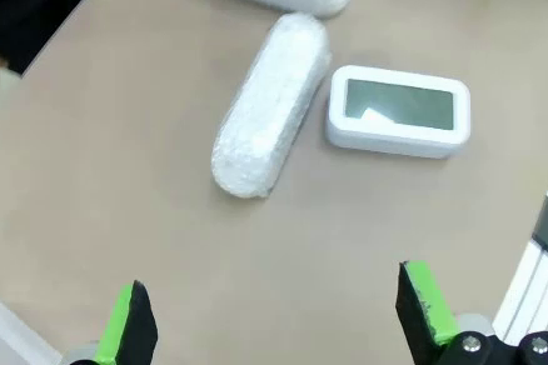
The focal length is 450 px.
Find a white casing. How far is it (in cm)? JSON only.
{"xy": [393, 138], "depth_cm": 40.6}
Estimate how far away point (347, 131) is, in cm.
41.0
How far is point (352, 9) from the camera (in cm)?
49.7
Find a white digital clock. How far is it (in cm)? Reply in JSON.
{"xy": [382, 111], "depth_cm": 41.1}
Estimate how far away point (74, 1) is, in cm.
63.3
